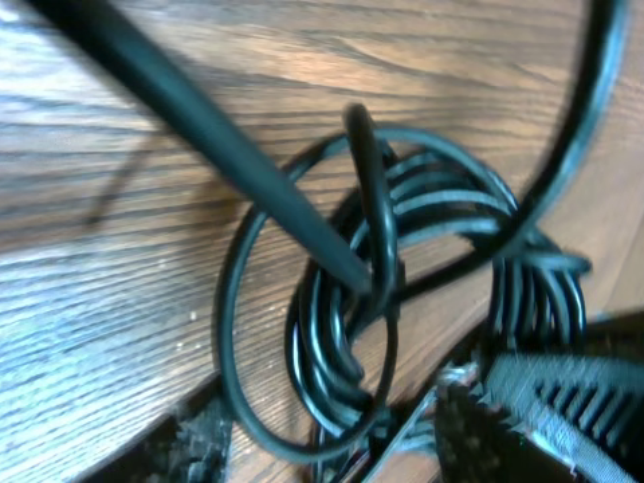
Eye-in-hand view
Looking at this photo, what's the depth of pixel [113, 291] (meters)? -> ~0.118 m
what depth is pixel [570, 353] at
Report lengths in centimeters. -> ~12.9 cm
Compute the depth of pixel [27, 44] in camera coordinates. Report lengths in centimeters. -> ~8.7 cm
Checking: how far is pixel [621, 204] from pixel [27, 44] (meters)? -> ~0.696 m
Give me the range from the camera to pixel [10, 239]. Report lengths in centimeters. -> ~9.7 cm
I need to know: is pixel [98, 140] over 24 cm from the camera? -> no
